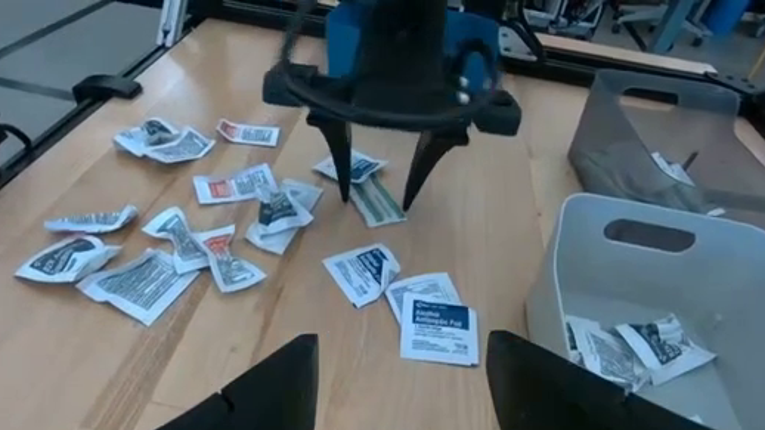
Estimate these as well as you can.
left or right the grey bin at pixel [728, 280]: right
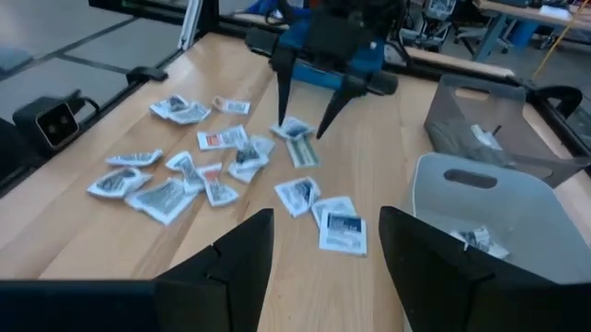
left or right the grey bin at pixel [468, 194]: right
